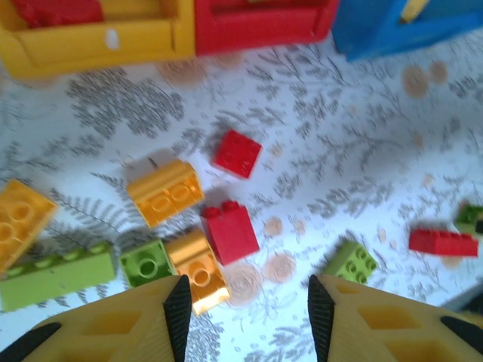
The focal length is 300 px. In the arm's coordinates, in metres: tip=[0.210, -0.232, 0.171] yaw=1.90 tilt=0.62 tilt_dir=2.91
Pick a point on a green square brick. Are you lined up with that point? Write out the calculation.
Green square brick: pixel (146, 263)
Going straight down, the gripper lands at: (182, 237)
Error right in the picture ≈ -0.028 m
Error up in the picture ≈ -0.017 m
Picture right, in the arm's axes = (cos(yaw), sin(yaw)) = (cos(1.90), sin(1.90)) = (-0.323, 0.946)
Picture up, in the arm's axes = (-sin(yaw), cos(yaw)) = (-0.946, -0.323)
Move = error right × picture right + error up × picture up = -0.028 × (-0.323, 0.946) + (-0.017) × (-0.946, -0.323) = (0.025, -0.021) m
New position = tip + move = (0.210, -0.232) + (0.025, -0.021) = (0.235, -0.253) m
Length of the move = √(0.025² + (-0.021)²) = 0.033 m
Lined up (within 0.02 m)? 0.033 ≥ 0.02, so no
